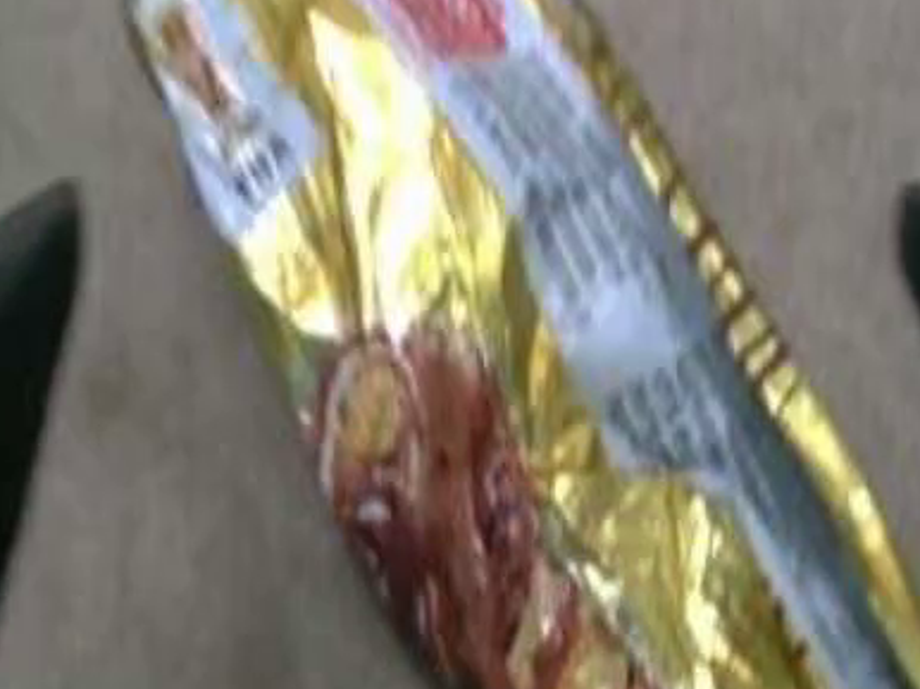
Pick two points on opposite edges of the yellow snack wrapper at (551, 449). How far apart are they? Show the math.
True size ~ 6.1 cm
Endpoints: (359, 561), (771, 322)
Apparent size = sqrt((771 - 359)**2 + (561 - 322)**2) = 476 px
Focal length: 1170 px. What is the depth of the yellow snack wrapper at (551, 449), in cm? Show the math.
Distance from the camera = focal length * true size / apparent size = 1170 * 6.1 / 476 = 15.0 cm
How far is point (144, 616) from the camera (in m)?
0.16
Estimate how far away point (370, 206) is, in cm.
15.6
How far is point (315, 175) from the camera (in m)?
0.16
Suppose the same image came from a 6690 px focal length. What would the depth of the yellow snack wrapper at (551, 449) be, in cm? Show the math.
Distance from the camera = focal length * true size / apparent size = 6690 * 6.1 / 476 = 85.7 cm
